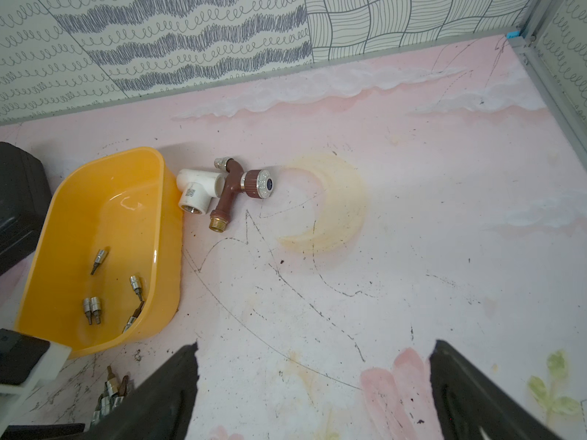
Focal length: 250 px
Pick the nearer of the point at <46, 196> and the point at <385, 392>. point at <385, 392>
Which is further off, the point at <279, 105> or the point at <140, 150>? point at <279, 105>
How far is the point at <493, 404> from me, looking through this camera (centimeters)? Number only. 6.2
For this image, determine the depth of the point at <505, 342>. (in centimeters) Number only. 23.6
